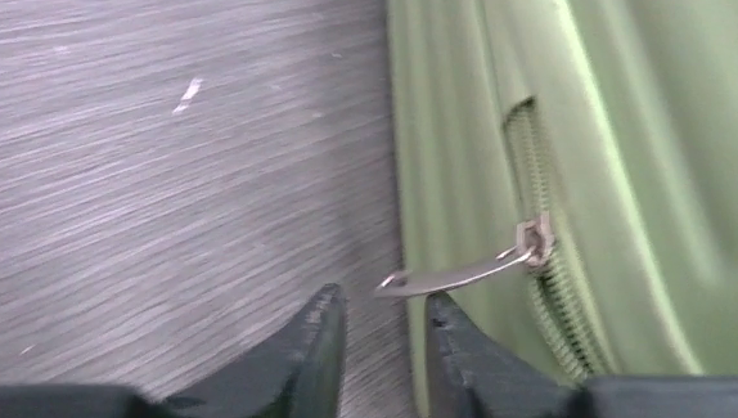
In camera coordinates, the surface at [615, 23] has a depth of 12.2 cm.
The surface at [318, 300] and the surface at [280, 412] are 6.3 cm apart.
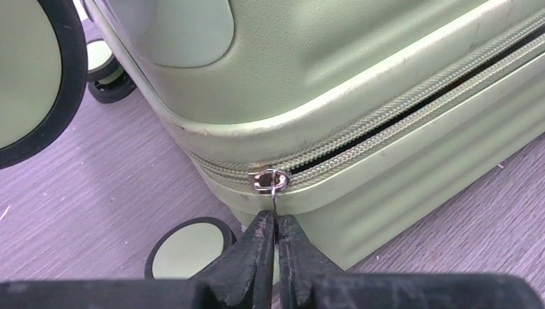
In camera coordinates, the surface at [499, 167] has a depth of 25.5 cm.
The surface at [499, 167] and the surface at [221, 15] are 24.0 cm apart.
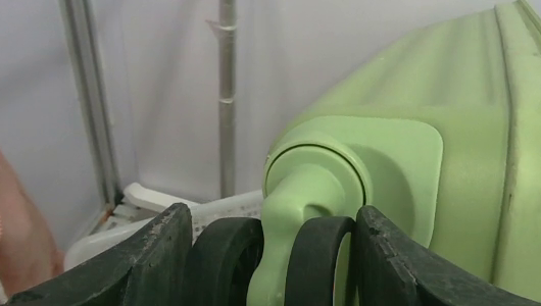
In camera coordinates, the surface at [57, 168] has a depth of 64.1 cm.
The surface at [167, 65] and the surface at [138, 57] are 4.6 cm apart.
